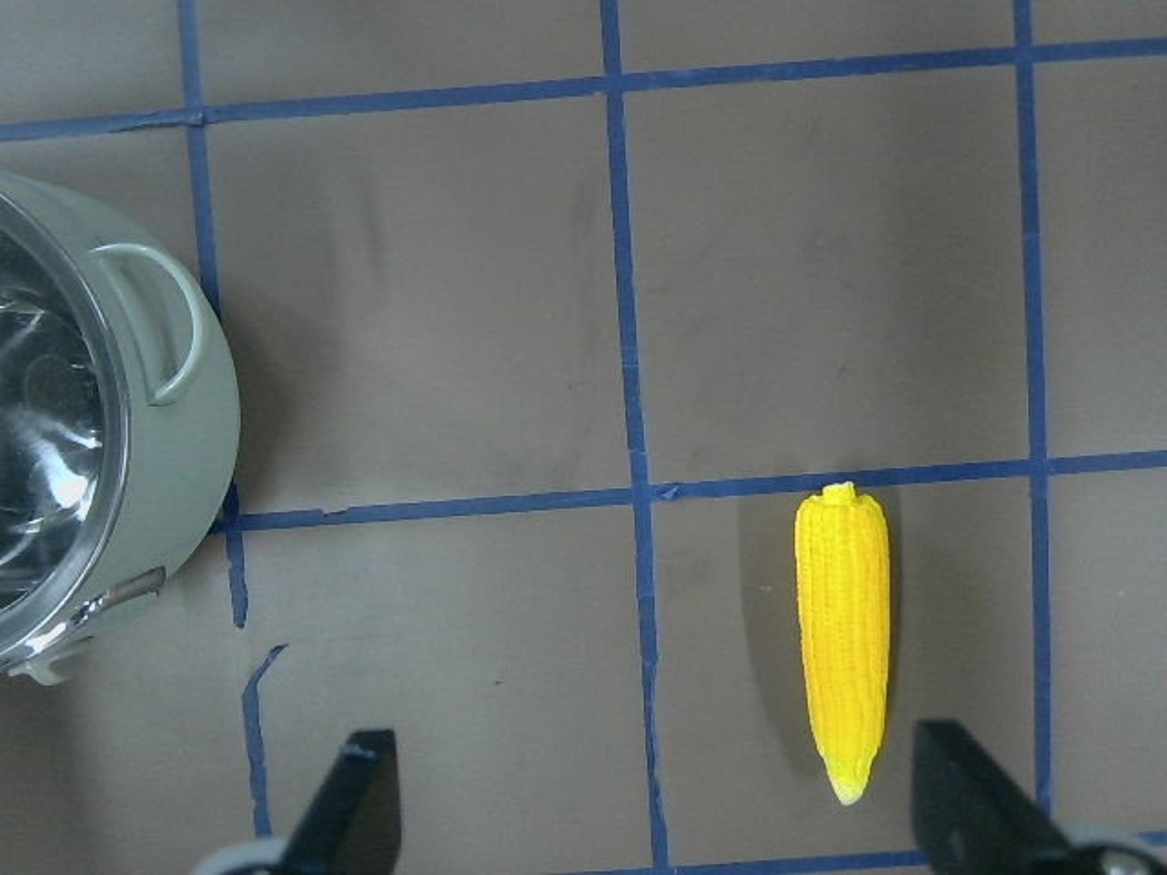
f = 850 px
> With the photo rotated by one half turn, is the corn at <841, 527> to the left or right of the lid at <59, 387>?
Left.
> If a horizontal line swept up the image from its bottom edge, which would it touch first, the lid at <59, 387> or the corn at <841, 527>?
The corn.
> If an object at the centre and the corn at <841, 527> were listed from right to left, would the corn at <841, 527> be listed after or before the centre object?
Before.
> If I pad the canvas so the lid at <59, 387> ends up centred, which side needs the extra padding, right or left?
Left.
